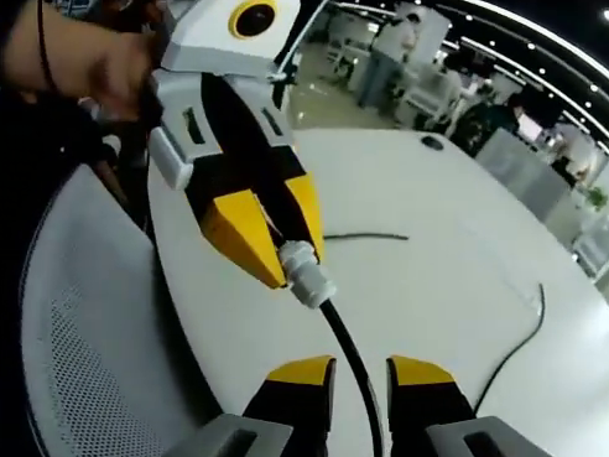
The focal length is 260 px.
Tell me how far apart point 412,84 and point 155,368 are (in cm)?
337.9

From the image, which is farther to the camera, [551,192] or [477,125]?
[477,125]

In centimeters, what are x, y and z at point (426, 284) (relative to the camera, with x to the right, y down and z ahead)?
(20.2, 9.5, 39.9)

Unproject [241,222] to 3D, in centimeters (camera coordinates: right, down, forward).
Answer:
(-2.7, -0.3, 11.2)

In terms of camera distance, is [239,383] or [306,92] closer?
[239,383]

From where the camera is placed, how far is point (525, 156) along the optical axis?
0.80 meters

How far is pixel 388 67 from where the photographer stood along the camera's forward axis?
9.713ft

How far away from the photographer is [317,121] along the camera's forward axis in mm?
2646

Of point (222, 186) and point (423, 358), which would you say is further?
point (423, 358)

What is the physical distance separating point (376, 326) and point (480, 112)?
8.428 feet

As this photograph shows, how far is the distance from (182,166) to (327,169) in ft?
1.63

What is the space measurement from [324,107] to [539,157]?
2699 mm

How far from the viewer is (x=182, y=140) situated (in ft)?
0.35

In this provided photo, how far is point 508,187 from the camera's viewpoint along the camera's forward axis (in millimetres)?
875

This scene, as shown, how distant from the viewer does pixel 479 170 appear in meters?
0.91

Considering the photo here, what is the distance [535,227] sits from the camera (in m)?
0.71

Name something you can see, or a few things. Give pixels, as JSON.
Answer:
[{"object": "cable", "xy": [347, 351]}]

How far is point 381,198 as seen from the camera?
21.49 inches
